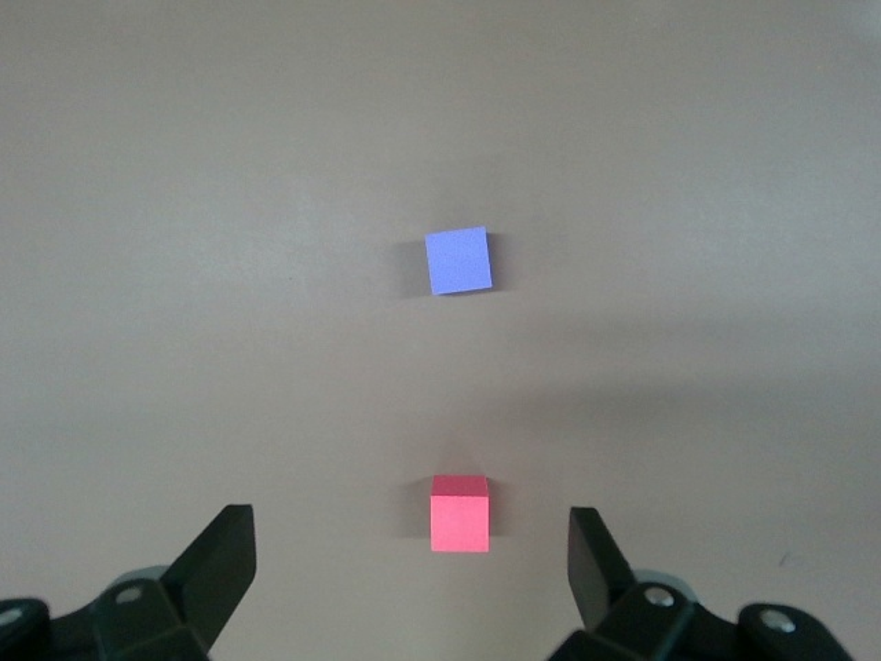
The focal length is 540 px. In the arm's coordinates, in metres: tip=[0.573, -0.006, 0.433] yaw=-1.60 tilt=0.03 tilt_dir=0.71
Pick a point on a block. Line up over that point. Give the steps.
Block: pixel (460, 496)
Going straight down, the gripper lands at: (445, 367)
Offset right in the image ≈ 0.015 m
Offset up in the image ≈ -0.130 m
Image right, in the arm's axes = (cos(yaw), sin(yaw)) = (cos(-1.60), sin(-1.60)) = (-0.029, -1.000)
Image up, in the arm's axes = (-sin(yaw), cos(yaw)) = (1.000, -0.029)
Move = offset right · image right + offset up · image up = 0.015 · (-0.029, -1.000) + (-0.130) · (1.000, -0.029) = (-0.130, -0.011) m
Goal = tip + move = (0.573, -0.006) + (-0.130, -0.011) = (0.443, -0.017) m
Length of the move = √((-0.130)² + (-0.011)²) = 0.130 m
Lined up before moving (within 0.02 m)? 0.130 ≥ 0.02, so no
